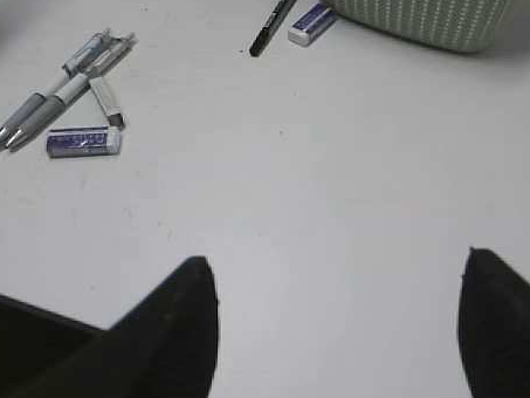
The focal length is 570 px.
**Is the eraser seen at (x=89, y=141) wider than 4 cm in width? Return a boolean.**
false

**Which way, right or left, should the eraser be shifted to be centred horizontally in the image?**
right

